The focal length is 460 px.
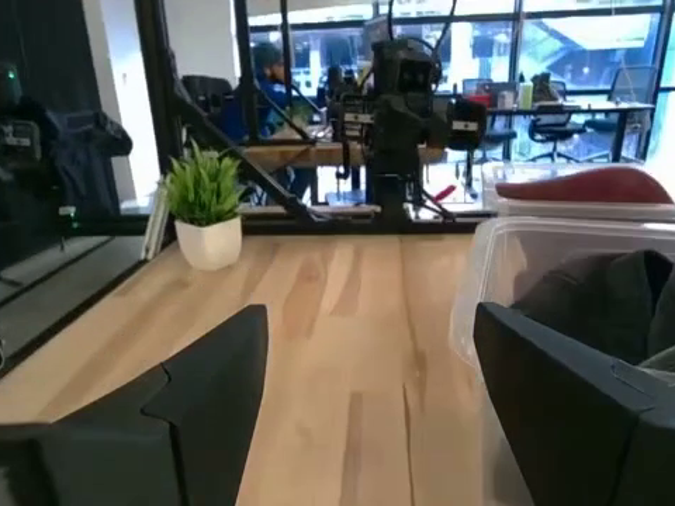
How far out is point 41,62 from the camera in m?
3.130

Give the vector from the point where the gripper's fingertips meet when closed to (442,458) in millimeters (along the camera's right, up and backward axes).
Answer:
(61, -123, -204)

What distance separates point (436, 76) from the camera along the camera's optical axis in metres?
0.577

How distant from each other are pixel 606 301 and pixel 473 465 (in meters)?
0.138

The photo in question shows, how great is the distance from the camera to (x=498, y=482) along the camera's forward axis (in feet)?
0.958

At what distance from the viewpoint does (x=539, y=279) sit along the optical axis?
310mm

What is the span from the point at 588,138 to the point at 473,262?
4780 millimetres

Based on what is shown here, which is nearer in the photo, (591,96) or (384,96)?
(384,96)

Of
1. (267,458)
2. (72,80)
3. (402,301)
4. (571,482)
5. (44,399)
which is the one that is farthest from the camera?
(72,80)

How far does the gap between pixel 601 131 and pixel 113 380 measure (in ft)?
15.951

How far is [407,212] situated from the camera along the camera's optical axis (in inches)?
30.38

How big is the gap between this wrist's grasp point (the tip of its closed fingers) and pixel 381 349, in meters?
0.345

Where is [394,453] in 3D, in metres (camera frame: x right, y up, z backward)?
(0.040, -0.141, -0.320)

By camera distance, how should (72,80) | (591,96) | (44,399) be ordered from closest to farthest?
1. (44,399)
2. (72,80)
3. (591,96)

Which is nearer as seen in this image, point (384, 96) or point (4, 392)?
point (4, 392)

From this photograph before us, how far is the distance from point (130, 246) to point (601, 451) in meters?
0.806

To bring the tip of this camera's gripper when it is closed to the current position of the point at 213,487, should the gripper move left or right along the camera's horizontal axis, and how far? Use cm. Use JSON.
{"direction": "left", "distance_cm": 2.9}

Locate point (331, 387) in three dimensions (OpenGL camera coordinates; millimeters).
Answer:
(-5, -115, -393)

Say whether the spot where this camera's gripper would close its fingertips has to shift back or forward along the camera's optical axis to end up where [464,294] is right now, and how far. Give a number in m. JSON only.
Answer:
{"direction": "forward", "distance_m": 0.114}

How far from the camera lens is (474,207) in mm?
807

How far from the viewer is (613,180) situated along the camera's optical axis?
35.4 centimetres

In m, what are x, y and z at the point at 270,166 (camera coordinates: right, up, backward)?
(-0.275, 0.357, -1.895)

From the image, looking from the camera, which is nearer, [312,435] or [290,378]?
[312,435]

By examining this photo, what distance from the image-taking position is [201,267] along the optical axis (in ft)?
2.153

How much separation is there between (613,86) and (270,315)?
4.720 m

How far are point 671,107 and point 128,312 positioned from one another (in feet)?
16.210

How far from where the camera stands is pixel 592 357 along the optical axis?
78mm
